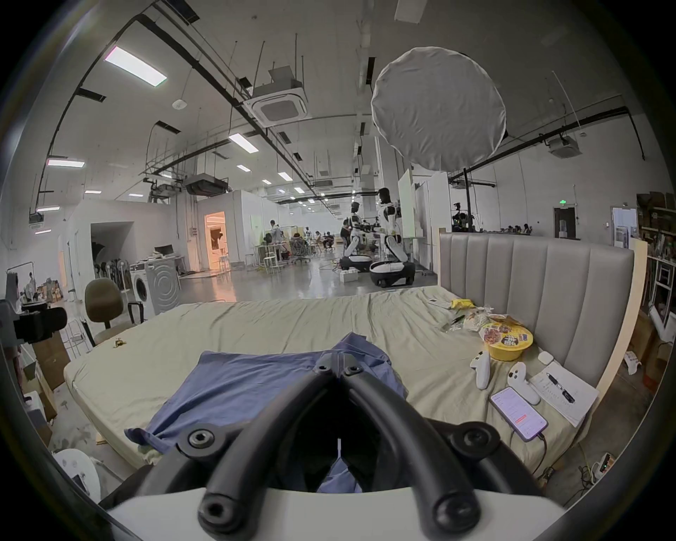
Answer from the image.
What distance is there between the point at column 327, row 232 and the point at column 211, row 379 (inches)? 284.3 inches
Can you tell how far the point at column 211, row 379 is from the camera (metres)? 0.471 metres
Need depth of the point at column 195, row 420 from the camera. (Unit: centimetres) 30.4 centimetres
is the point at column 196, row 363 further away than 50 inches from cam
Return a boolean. false
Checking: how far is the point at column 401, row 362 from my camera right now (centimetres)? 53.6 centimetres
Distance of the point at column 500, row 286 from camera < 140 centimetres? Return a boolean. true
